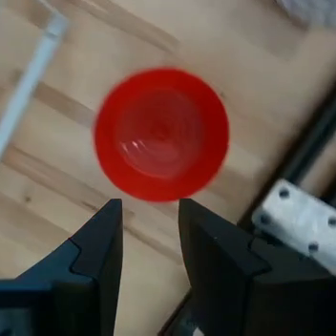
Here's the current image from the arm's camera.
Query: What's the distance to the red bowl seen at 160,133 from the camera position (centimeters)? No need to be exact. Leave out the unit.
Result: 31
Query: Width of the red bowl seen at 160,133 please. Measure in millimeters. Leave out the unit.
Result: 127
